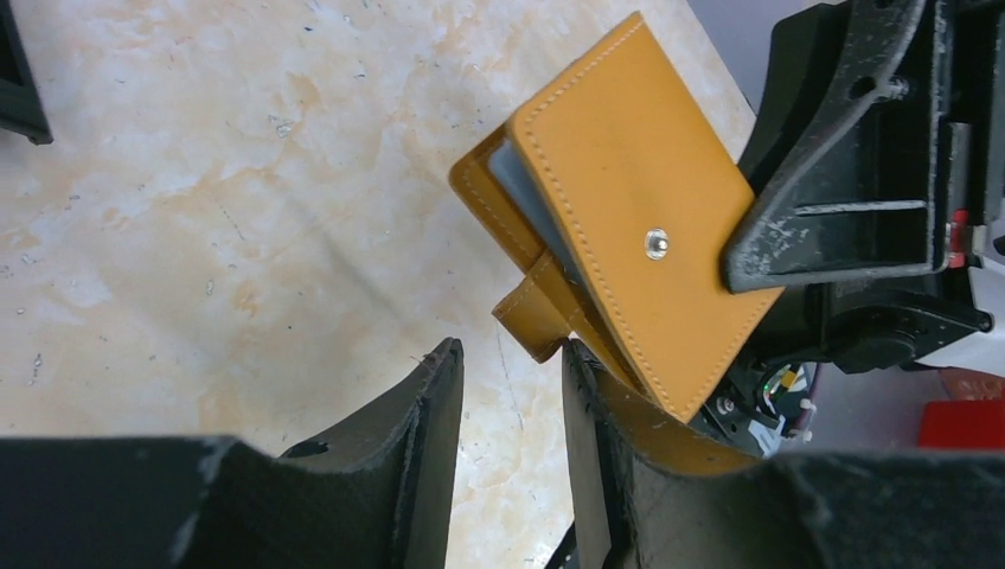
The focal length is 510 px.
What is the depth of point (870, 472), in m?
0.033
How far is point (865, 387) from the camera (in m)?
0.544
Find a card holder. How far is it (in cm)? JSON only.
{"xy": [628, 202], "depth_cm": 13.3}
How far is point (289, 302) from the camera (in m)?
0.236
